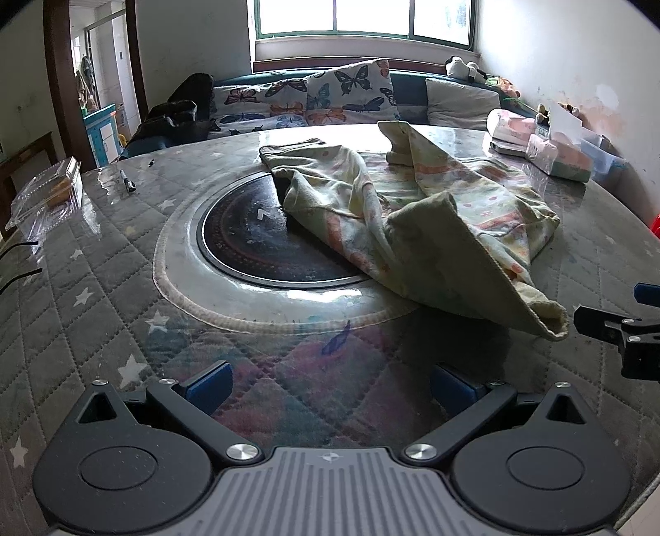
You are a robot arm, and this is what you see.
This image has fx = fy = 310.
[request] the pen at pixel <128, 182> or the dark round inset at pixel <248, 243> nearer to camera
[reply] the dark round inset
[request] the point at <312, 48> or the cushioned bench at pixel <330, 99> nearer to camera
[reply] the cushioned bench at pixel <330, 99>
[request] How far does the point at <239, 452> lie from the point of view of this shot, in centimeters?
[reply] 6.0 centimeters
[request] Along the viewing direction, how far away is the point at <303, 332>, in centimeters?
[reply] 19.1 centimeters
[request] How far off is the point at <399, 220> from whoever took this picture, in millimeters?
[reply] 175 millimeters
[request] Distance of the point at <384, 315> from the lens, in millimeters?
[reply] 201 millimeters
